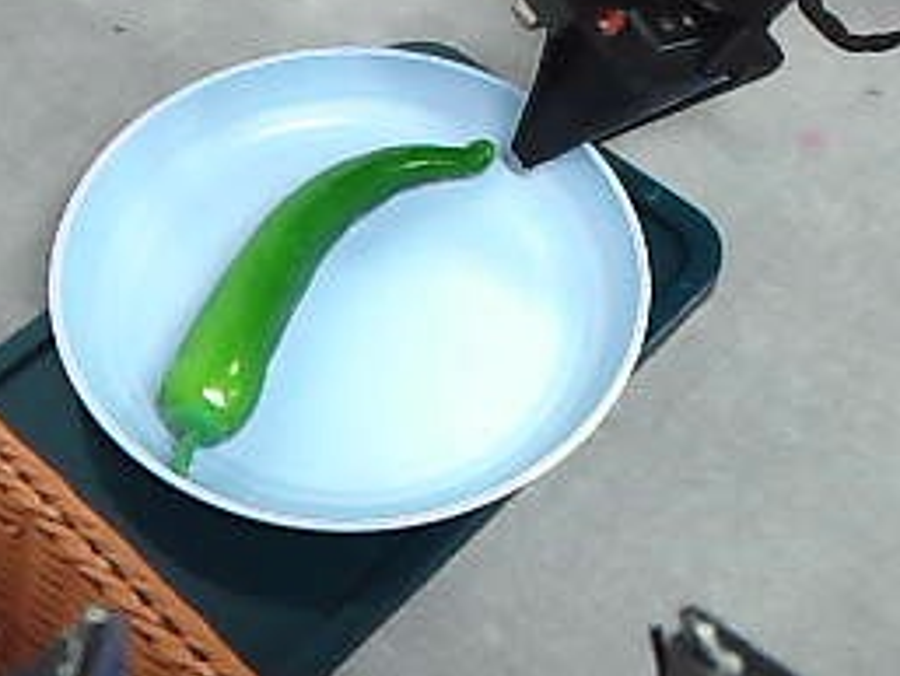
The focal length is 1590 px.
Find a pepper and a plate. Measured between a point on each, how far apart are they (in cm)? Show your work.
Pepper: pixel (211, 387), depth ≈ 50.6 cm
Plate: pixel (460, 345), depth ≈ 54.6 cm
Gap in the image plane ≈ 8.2 cm
Depth gap = 54.6 - 50.6 = 4.0 cm
Total distance = √(gap in the image plane² + depth gap²) = √(8.2² + 4.0²) = 9.1 cm
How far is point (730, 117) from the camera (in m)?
0.613
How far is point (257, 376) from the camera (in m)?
0.518
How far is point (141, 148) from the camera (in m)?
0.573
